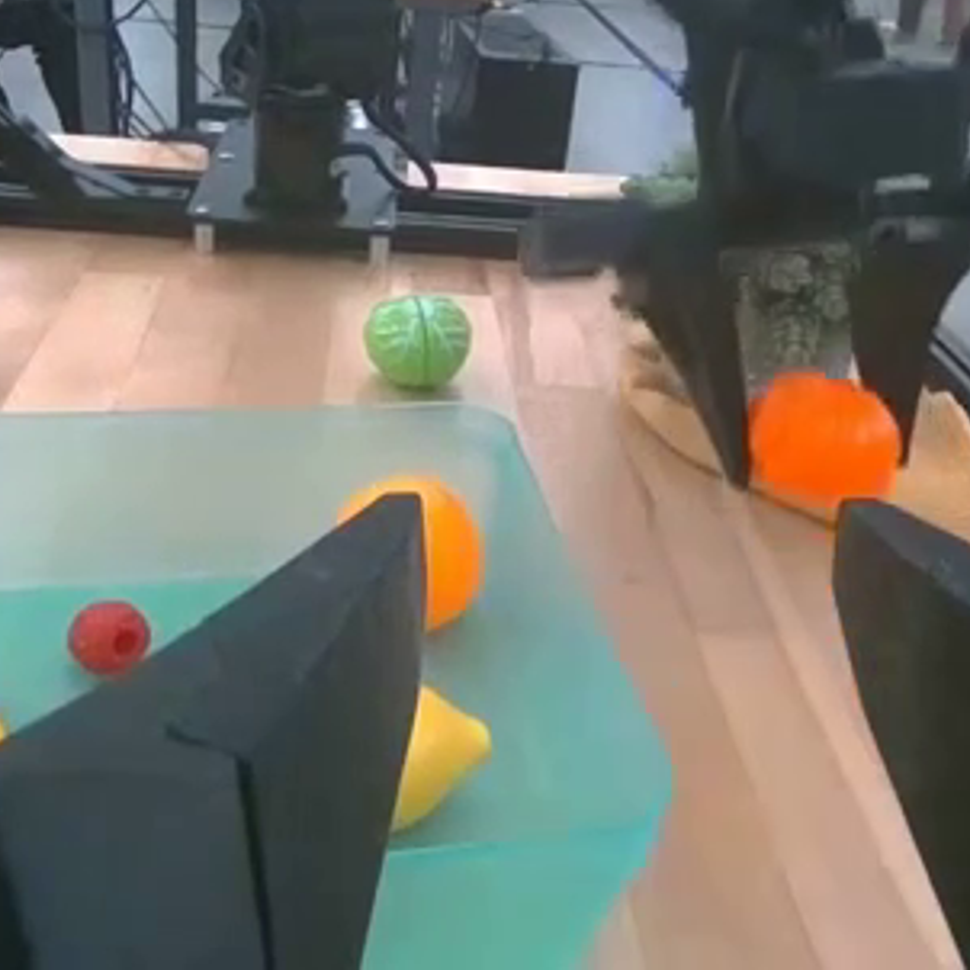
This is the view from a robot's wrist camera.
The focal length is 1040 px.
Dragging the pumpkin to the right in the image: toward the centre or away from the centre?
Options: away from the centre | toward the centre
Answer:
away from the centre
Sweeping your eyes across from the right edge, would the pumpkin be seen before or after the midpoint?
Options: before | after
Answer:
before
